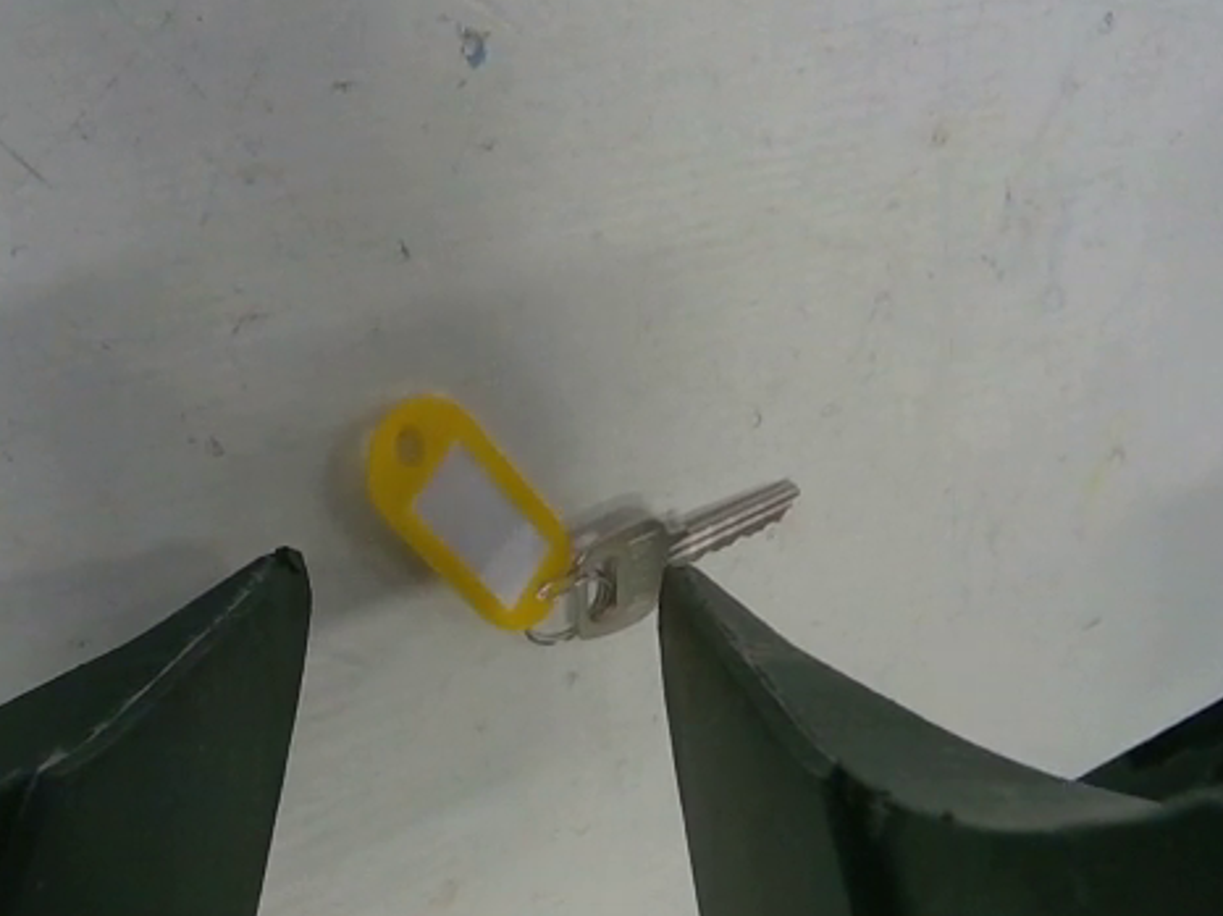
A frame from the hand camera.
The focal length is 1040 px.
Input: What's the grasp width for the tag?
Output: 2.1 centimeters
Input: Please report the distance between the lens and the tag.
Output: 16.8 centimeters
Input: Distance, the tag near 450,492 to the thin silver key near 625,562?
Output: 4.1 centimeters
